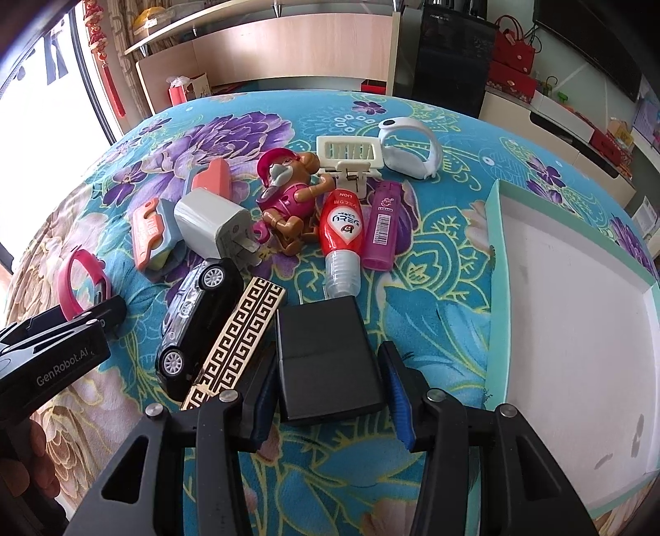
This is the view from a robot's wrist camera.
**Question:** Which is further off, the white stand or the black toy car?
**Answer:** The white stand

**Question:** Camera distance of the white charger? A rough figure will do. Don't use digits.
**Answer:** Five inches

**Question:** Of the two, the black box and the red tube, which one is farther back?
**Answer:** The red tube

